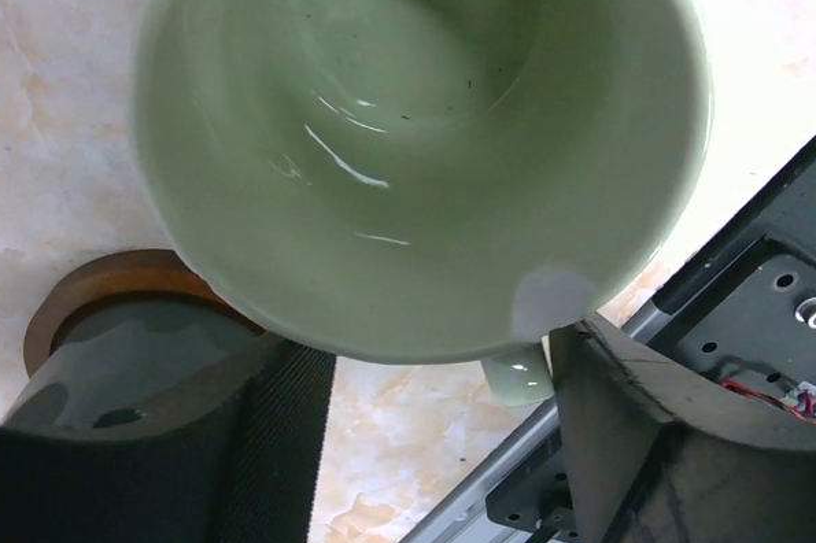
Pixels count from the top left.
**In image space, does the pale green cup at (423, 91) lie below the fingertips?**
Nope.

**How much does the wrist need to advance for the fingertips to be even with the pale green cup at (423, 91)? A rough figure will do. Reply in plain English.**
In the gripper's forward direction, the gap from the tips to the pale green cup measures 5 centimetres.

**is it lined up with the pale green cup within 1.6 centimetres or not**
Nope.

